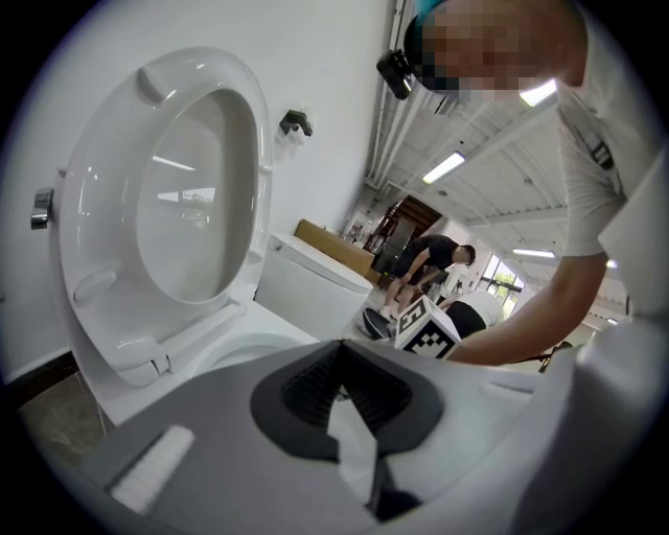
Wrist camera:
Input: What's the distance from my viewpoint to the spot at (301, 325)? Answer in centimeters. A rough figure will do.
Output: 90 centimeters.
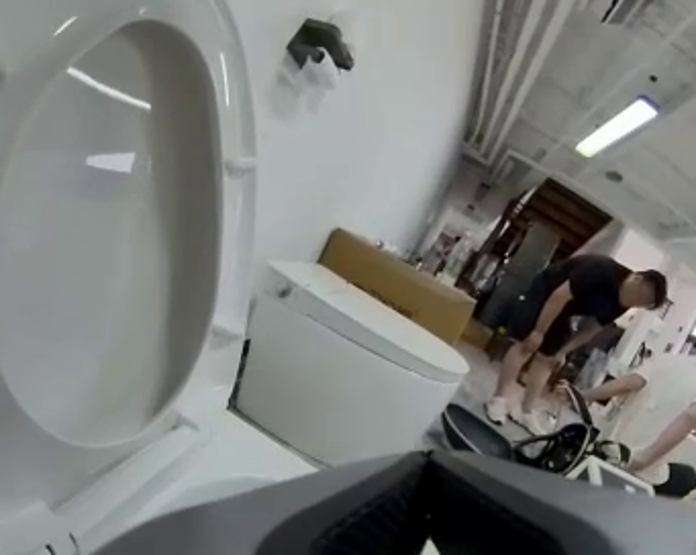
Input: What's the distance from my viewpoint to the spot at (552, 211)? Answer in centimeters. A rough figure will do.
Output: 371 centimeters.
